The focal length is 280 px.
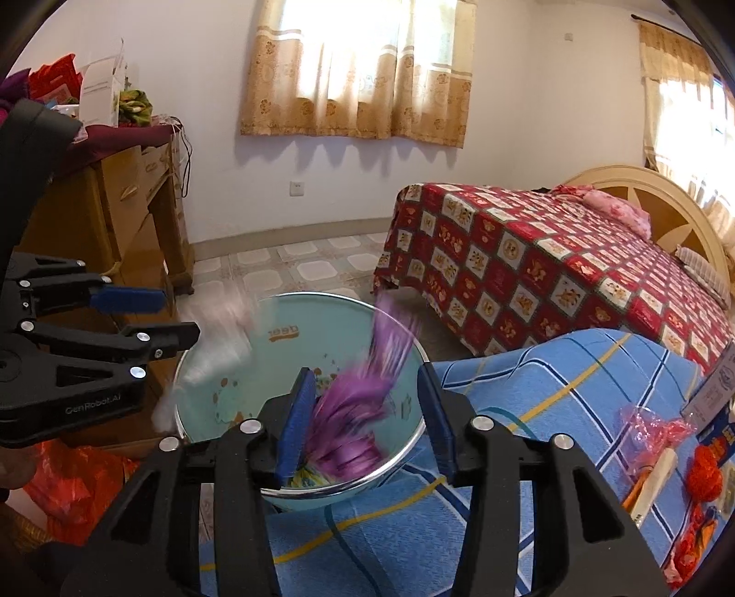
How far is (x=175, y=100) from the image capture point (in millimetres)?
892

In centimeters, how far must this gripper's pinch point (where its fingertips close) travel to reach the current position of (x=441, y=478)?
10.3

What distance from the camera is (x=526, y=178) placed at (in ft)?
7.374

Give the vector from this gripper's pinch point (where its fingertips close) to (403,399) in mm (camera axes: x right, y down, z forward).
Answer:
(39, 62, 141)

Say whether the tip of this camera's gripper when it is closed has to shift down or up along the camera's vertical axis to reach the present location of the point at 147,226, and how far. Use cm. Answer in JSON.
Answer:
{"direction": "up", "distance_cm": 20.9}

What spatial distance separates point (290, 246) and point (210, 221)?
0.523 m

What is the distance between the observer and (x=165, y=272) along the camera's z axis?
24.55 inches

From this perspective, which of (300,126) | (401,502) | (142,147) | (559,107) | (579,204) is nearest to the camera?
(401,502)

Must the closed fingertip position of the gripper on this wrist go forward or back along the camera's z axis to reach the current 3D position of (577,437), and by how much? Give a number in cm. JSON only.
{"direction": "forward", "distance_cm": 2.9}

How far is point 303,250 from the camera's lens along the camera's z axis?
5.450 feet

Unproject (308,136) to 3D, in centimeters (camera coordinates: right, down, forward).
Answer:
(-30.5, -92.5, 137.7)

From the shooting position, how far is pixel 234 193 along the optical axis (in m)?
1.377

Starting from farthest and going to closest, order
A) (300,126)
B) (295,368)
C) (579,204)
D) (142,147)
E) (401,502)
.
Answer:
(579,204) > (300,126) > (142,147) > (295,368) > (401,502)

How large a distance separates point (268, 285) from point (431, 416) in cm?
134.0

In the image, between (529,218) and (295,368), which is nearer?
(295,368)

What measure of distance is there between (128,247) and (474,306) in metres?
0.889

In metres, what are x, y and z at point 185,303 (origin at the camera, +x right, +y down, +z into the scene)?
(-0.831, 0.010, 1.143)

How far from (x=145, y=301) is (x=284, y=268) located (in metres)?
1.361

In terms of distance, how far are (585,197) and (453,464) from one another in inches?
86.88

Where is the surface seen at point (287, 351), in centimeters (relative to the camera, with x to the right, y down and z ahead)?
(-9.2, 6.0, 33.2)

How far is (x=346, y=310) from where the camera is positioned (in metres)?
0.305

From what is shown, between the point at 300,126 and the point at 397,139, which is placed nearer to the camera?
the point at 300,126

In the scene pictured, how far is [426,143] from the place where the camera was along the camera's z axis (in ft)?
5.709

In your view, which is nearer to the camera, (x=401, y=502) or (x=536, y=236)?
(x=401, y=502)

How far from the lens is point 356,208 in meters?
1.819

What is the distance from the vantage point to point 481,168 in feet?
6.876

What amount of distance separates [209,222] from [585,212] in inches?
86.51
